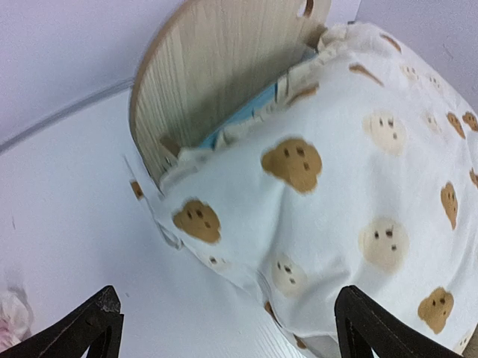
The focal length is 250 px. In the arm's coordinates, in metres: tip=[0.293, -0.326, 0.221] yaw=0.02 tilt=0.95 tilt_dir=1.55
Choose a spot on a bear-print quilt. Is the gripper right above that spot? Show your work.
Bear-print quilt: pixel (349, 189)
Spot straight below the gripper: (222, 304)
Error right in the image: about 0.075 m
Error up in the image: about 0.066 m
Image right, in the arm's axes = (cos(yaw), sin(yaw)) = (cos(0.02), sin(0.02)) = (1.000, 0.020)
Image up, in the arm's axes = (-sin(yaw), cos(yaw)) = (-0.020, 1.000)
Move = error right * image right + error up * image up = 0.075 * (1.000, 0.020) + 0.066 * (-0.020, 1.000) = (0.074, 0.068) m
Target = tip + move = (0.293, -0.326) + (0.074, 0.068) = (0.367, -0.258) m
Length of the move = sqrt(0.074^2 + 0.068^2) = 0.100 m
Lined up (within 0.02 m)? 0.100 >= 0.02, so no
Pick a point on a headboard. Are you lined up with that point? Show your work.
Headboard: pixel (219, 50)
Spot straight below the gripper: (222, 304)
Error right in the image: about -0.010 m
Error up in the image: about 0.220 m
Image right, in the arm's axes = (cos(yaw), sin(yaw)) = (cos(0.02), sin(0.02)) = (1.000, 0.020)
Image up, in the arm's axes = (-sin(yaw), cos(yaw)) = (-0.020, 1.000)
Move = error right * image right + error up * image up = -0.010 * (1.000, 0.020) + 0.220 * (-0.020, 1.000) = (-0.014, 0.220) m
Target = tip + move = (0.293, -0.326) + (-0.014, 0.220) = (0.279, -0.106) m
Length of the move = sqrt((-0.014)^2 + 0.220^2) = 0.220 m
Lined up (within 0.02 m)? 0.220 >= 0.02, so no
